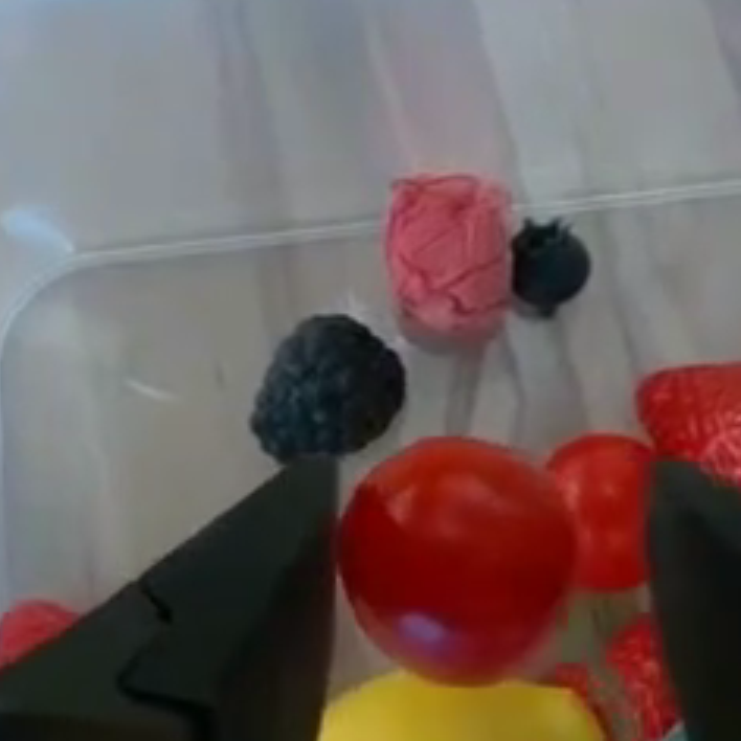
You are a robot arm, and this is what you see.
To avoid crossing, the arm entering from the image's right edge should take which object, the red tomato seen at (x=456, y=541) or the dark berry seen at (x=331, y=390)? the red tomato
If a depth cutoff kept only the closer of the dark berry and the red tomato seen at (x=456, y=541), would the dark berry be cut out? yes
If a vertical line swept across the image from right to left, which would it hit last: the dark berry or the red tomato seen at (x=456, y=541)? the dark berry
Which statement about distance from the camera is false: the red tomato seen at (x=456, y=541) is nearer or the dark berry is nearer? the dark berry is nearer
